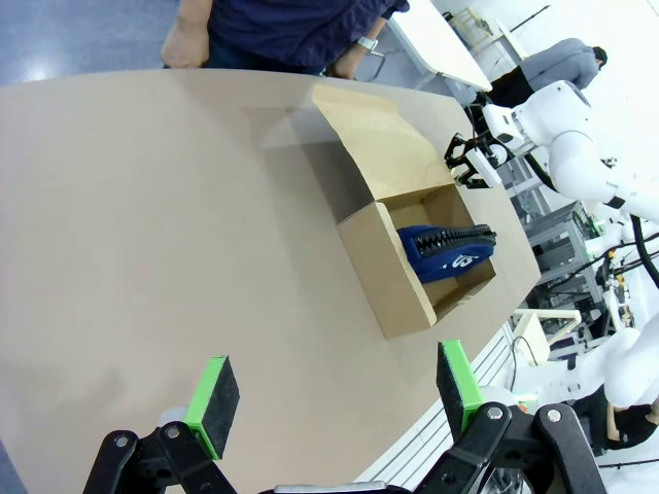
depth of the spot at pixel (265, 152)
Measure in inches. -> It's about 20.0 in away.
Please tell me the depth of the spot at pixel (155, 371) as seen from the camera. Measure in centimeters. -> That's 32.5 cm.
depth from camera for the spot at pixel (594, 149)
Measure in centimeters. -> Approximately 52.4 cm.
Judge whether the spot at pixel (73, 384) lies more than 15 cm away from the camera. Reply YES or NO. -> YES
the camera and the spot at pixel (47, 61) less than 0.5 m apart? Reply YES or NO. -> NO
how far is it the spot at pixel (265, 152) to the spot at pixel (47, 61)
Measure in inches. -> Best guess: 55.3 in.
